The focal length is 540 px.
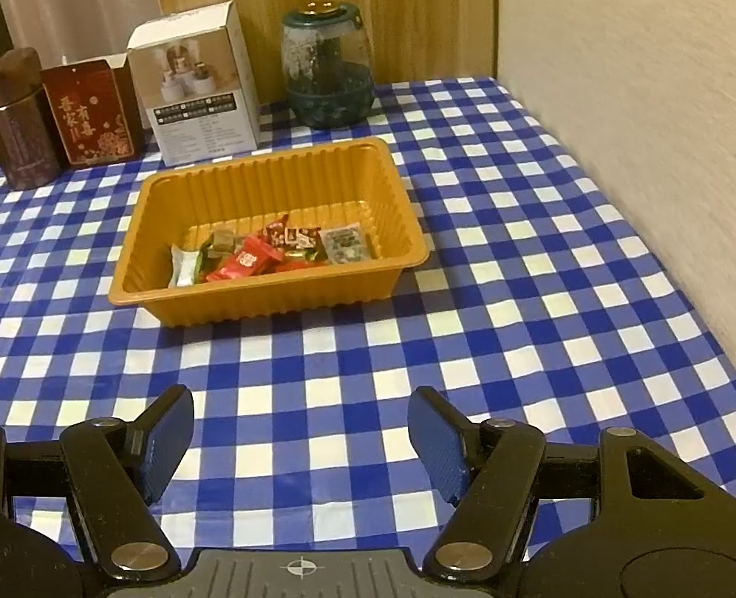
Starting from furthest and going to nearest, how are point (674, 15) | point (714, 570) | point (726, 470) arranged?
point (674, 15) > point (726, 470) > point (714, 570)

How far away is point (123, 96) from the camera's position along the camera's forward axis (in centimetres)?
67.1

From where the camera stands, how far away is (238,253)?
0.524 m

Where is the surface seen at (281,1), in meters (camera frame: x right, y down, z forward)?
(-0.116, -0.427, 0.704)

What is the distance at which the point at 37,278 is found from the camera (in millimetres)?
552

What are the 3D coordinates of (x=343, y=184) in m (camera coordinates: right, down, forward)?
(-0.026, -0.126, 0.602)

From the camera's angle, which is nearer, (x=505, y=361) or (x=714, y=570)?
(x=714, y=570)

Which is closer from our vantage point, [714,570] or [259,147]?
[714,570]

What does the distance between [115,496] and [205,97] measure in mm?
672

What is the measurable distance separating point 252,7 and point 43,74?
12.31 inches

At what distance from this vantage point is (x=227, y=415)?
420mm

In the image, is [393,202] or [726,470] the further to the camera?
[393,202]

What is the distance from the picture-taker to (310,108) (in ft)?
2.356

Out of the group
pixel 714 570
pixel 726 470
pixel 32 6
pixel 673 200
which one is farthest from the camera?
pixel 32 6

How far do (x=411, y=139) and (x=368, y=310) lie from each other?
1.032ft

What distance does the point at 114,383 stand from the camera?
1.469ft

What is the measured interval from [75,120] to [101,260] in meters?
0.251

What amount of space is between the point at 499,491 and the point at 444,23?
838 mm

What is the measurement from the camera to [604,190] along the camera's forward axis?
603 millimetres

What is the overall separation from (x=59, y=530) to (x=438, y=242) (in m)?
0.432

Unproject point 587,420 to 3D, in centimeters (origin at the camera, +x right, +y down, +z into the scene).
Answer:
(16.9, 9.4, 39.3)

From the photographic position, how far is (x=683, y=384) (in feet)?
1.332

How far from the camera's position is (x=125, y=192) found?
0.670 metres
